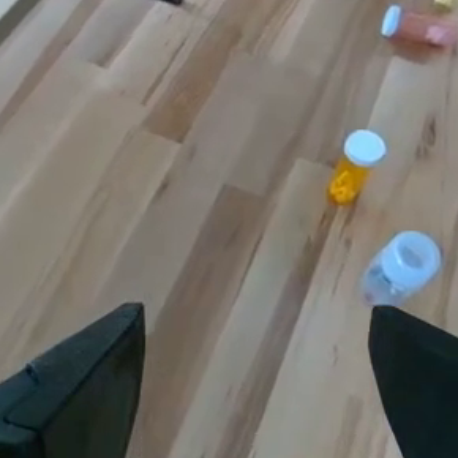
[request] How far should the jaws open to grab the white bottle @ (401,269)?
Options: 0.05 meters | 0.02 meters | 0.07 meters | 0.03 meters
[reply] 0.03 meters
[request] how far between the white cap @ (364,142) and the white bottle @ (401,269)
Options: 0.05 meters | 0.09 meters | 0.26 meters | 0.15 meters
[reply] 0.09 meters
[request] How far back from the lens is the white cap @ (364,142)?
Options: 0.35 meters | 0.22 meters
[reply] 0.35 meters
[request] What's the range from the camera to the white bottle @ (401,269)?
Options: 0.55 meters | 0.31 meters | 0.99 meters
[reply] 0.31 meters
